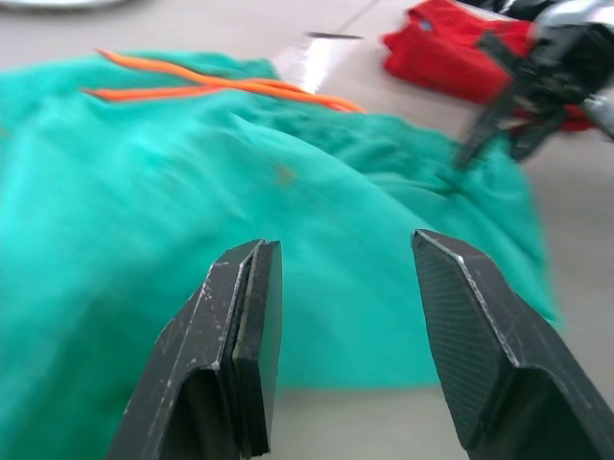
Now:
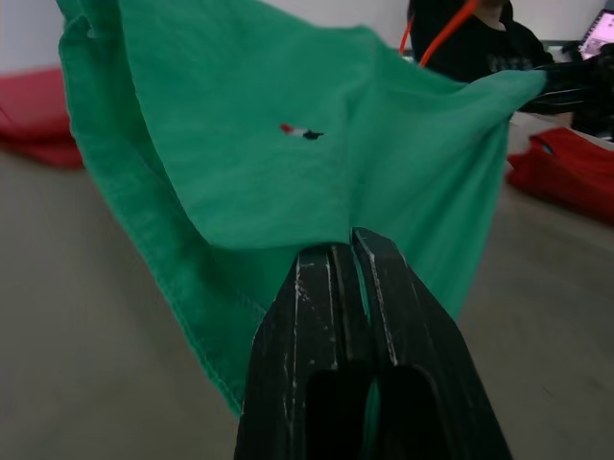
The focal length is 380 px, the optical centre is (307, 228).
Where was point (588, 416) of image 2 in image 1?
hidden
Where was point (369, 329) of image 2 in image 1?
on the gripper
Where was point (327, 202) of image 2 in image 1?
moved
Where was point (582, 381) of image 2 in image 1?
hidden
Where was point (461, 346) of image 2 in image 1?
on the gripper
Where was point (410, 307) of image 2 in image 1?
on the gripper
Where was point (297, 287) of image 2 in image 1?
on the gripper
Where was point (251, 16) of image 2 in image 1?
out of view
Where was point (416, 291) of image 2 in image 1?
on the gripper
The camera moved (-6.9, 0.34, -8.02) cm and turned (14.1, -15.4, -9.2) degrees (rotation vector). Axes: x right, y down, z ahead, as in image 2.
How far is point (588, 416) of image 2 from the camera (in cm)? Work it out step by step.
Match in image 1: hidden, so can't triangulate
Estimated depth ≈ 22.5 cm
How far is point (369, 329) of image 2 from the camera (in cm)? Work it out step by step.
Match in image 1: it moves with the camera, so can't triangulate
Estimated depth ≈ 6.2 cm
